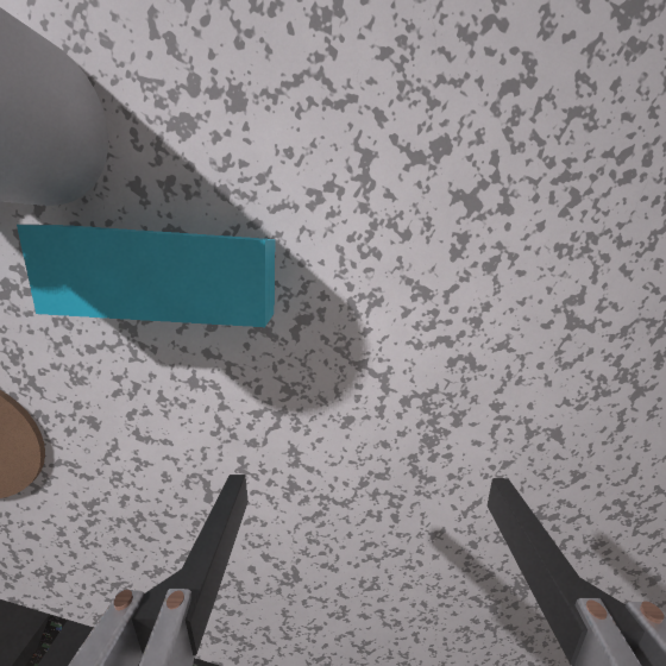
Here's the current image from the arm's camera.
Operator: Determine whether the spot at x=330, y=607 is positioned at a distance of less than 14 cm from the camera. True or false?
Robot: False
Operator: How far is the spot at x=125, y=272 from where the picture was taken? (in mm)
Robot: 162 mm
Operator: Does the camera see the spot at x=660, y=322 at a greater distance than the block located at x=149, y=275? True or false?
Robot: True
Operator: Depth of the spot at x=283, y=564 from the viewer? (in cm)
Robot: 26.6 cm
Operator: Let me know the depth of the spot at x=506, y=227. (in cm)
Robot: 18.8 cm
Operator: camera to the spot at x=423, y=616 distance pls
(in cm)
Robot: 28.7 cm
